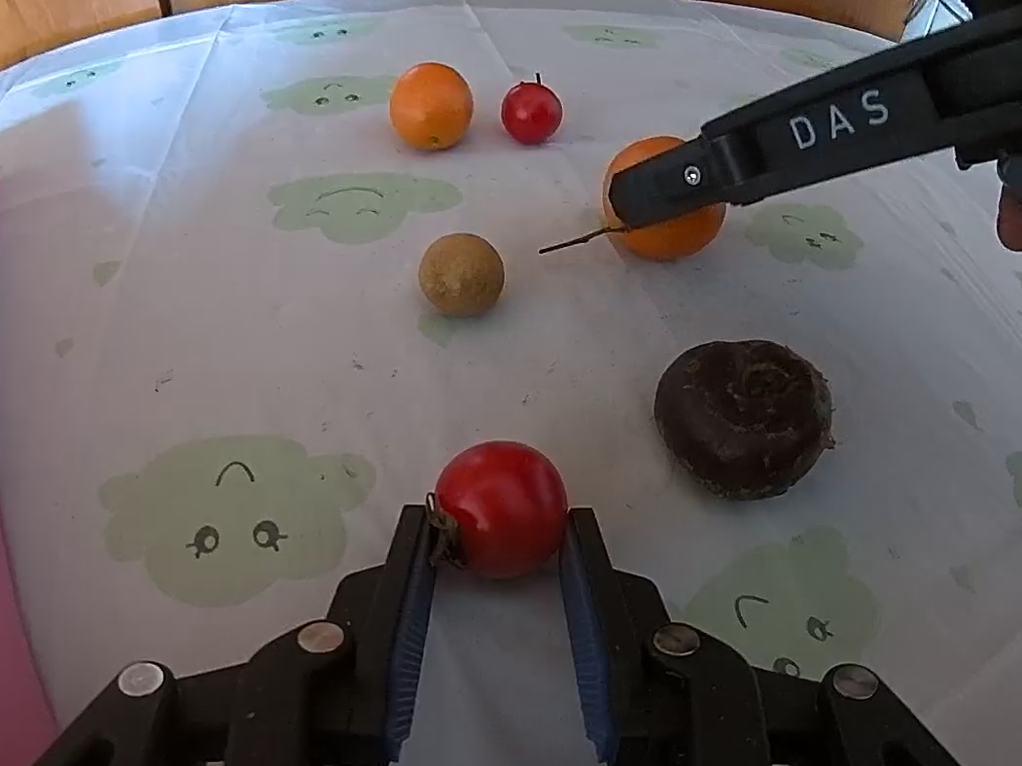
With scissors working up from the picture's bottom, which of the red tomato at pixel x=501, y=494 or the orange at pixel x=431, y=99 do they reach first?
a) the orange b) the red tomato

b

If the image is read out row by row starting from the top, is the pale round fruit at pixel x=458, y=270 reached before the red tomato at pixel x=501, y=494?
a) yes b) no

a

Suppose you list the objects from nearest to farthest relative to the camera. Is the red tomato at pixel x=501, y=494 listed later than the orange at pixel x=431, y=99?
a) no b) yes

a

